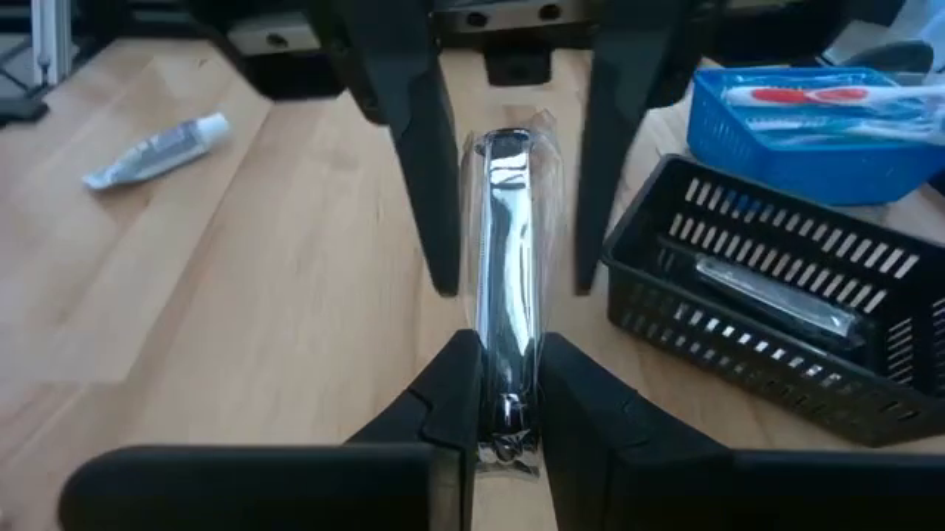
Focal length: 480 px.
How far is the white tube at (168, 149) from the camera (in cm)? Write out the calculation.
Actual span ≈ 9.9 cm
Endpoints: (89, 186), (228, 122)
Span in the image = √((228 − 89)² + (186 − 122)²) = 153 px
Depth = focal length × actual span / span in the image = 480 × 9.9 / 153 = 31.1 cm
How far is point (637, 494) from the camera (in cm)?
5.6
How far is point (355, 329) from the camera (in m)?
0.251
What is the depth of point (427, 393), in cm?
7.4
